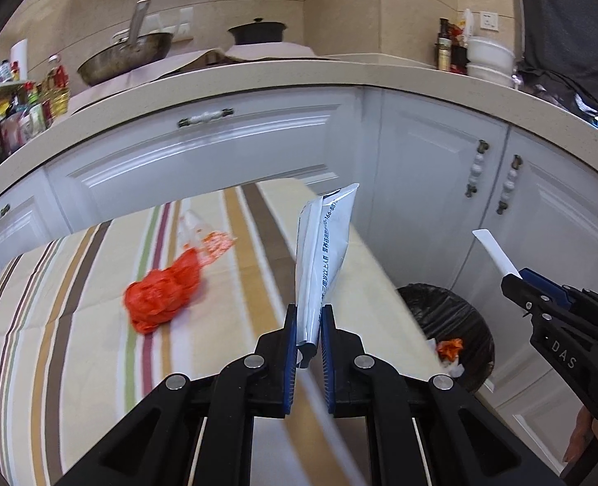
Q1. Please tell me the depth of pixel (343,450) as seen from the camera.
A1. around 12.4 centimeters

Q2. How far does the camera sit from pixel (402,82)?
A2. around 45.4 centimeters

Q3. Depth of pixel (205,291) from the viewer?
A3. around 24.4 centimeters

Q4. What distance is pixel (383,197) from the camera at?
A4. around 70.0 centimeters

